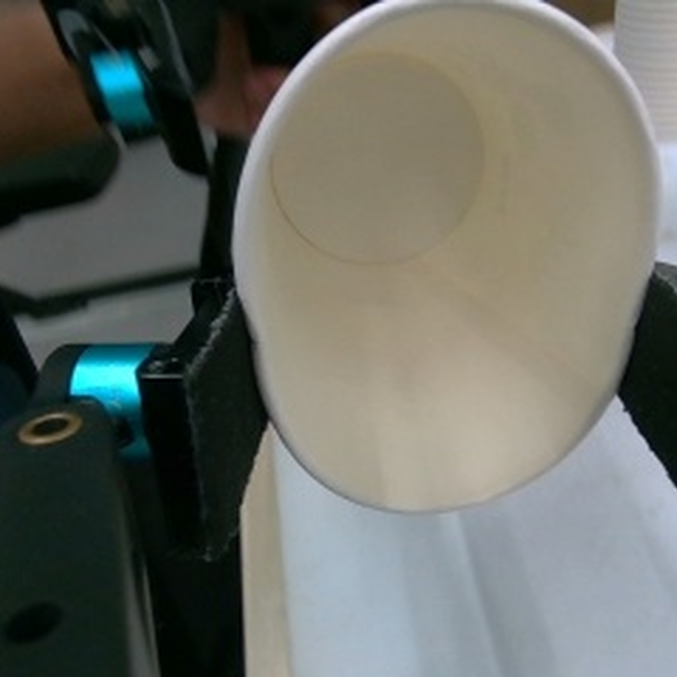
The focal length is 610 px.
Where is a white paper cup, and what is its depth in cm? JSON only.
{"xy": [449, 204], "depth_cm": 14.4}
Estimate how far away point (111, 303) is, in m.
1.434
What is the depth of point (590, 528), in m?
0.194
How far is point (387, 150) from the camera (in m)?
0.135
